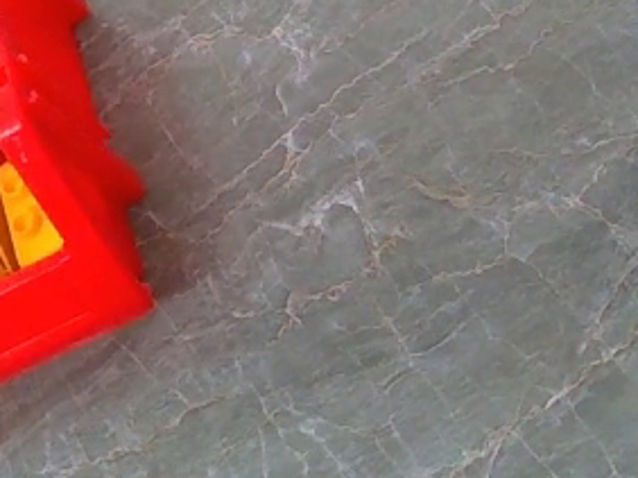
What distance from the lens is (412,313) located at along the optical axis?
0.857 feet

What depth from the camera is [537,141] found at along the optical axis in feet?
0.873

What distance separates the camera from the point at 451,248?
0.865ft

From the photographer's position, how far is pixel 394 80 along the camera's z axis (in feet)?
0.957

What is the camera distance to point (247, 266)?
287 mm

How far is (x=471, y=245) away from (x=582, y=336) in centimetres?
4.2

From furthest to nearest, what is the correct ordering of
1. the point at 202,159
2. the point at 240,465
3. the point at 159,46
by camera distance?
the point at 159,46
the point at 202,159
the point at 240,465

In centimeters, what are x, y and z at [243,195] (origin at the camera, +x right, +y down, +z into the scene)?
(-2.5, -1.4, 29.7)

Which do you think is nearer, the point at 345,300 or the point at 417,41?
the point at 345,300

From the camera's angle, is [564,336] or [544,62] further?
[544,62]

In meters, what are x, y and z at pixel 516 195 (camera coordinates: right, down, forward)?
(0.059, -0.013, 0.262)

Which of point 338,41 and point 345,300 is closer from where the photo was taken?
point 345,300

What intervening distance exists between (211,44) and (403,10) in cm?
7.3

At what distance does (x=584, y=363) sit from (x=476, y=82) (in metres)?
0.096

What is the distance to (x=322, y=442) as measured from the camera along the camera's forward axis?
0.257m

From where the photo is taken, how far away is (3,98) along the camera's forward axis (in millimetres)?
241

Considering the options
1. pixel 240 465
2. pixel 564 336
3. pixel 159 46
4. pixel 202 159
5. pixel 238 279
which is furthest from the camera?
pixel 159 46

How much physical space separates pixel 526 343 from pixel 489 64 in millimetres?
92

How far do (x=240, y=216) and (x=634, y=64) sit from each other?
0.133 m

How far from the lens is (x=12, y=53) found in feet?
0.839

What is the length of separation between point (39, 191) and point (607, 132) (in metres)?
0.164

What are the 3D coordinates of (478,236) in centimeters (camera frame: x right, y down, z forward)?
(4.7, -0.1, 26.2)

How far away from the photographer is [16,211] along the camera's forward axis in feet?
0.984
